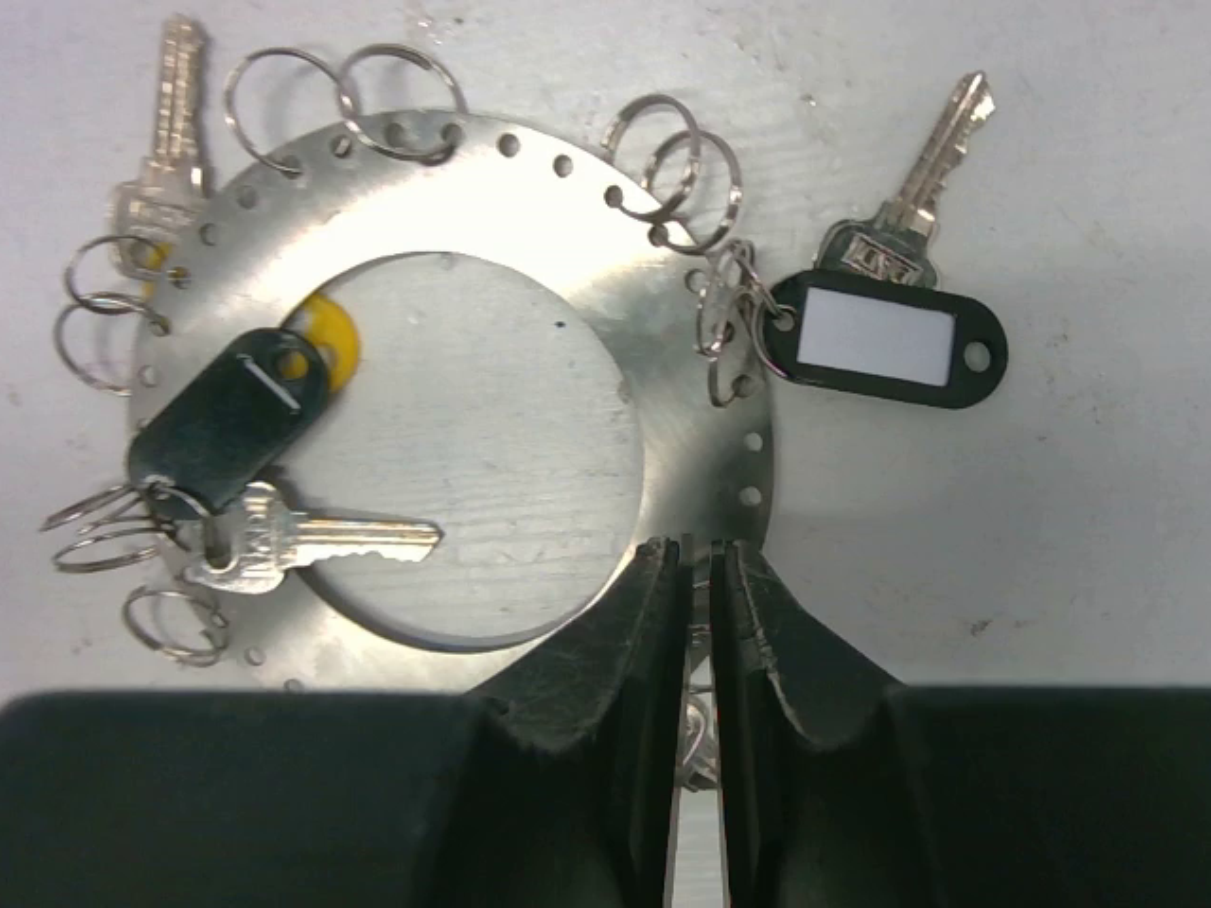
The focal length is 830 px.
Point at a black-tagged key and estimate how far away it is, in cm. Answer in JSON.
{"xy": [239, 415], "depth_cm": 16.9}
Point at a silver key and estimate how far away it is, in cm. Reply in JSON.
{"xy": [873, 246], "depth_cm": 16.0}
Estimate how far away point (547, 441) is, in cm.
17.4
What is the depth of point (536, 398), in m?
0.173
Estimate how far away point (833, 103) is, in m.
0.156
